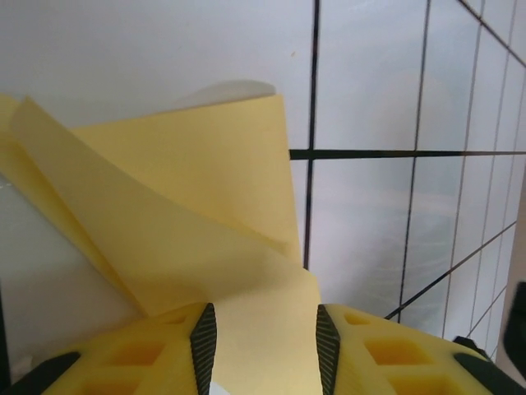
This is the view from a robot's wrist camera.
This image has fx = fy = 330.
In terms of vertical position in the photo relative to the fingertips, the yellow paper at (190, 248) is further up.
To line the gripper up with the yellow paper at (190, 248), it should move 0.8 inches left and 0.8 inches up.
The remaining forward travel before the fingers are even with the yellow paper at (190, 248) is 0.2 inches.
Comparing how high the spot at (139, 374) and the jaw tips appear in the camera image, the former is lower.
